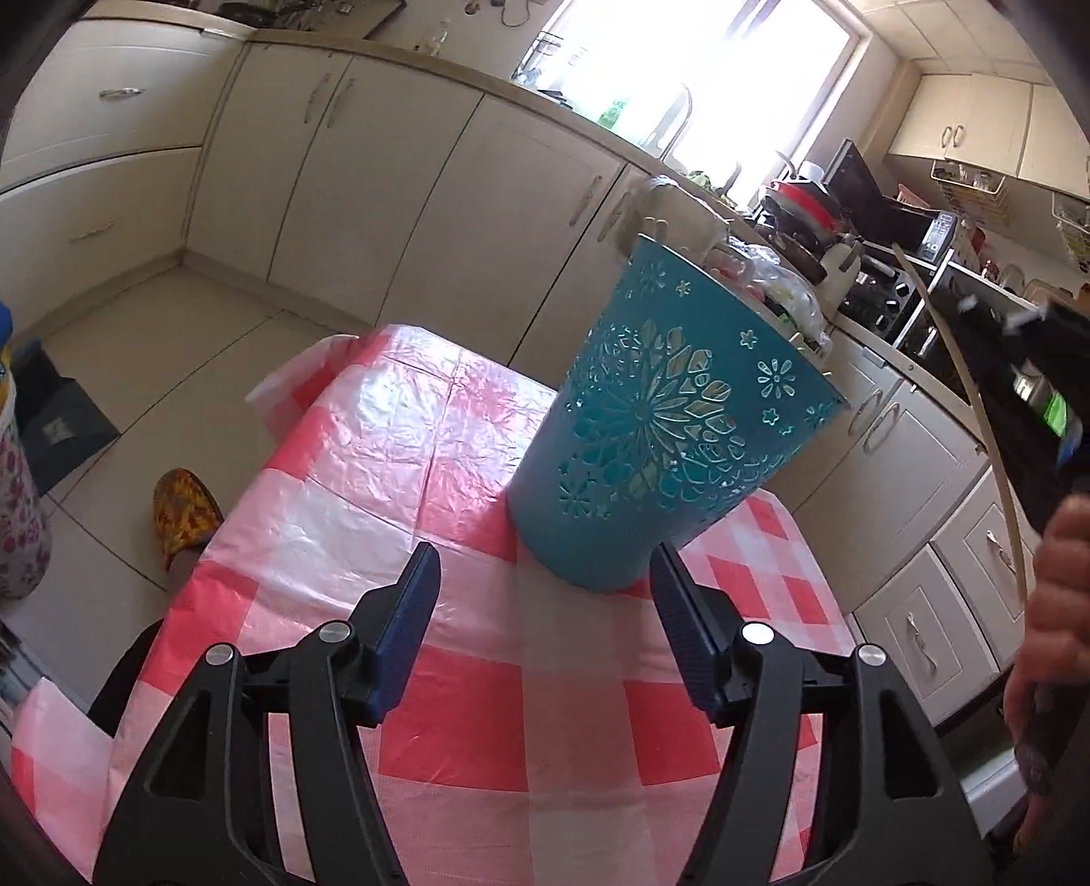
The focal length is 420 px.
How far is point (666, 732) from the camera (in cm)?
16.1
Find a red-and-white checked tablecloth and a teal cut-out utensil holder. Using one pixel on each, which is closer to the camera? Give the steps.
Red-and-white checked tablecloth: pixel (423, 437), depth ≈ 24.0 cm
Teal cut-out utensil holder: pixel (668, 423), depth ≈ 15.8 cm
Depths: 15.8 < 24.0
Closer: teal cut-out utensil holder
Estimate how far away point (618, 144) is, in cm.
77.3
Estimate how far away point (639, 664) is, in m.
0.190
